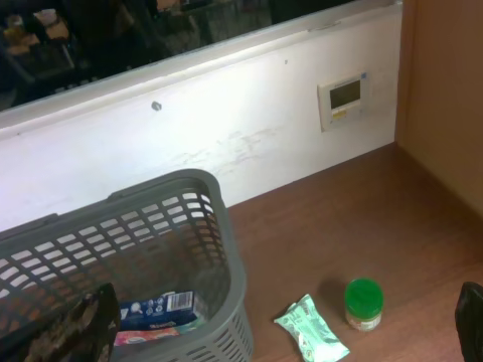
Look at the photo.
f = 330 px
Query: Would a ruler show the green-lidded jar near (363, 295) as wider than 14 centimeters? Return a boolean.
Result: false
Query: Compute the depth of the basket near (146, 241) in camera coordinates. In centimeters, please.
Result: 61.8
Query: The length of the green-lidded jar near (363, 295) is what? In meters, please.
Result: 0.091
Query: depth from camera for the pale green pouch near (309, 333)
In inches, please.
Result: 22.8
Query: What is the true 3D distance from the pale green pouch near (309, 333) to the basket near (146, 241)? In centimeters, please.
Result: 34.7
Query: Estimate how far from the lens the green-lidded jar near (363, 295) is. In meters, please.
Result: 0.558
